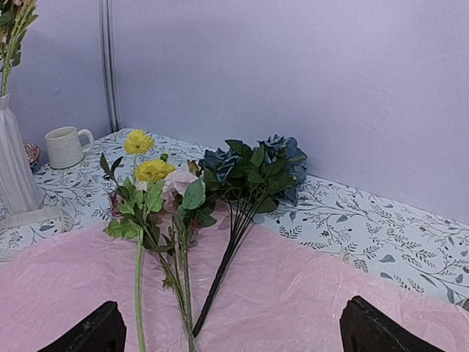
- Horizontally in the image, is the green leaf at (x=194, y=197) on the left or the right of the pink paper at (x=284, y=295)?
- Left.
- With respect to the picture, does the pink paper at (x=284, y=295) head down or up to reach the green leaf?
- Up.
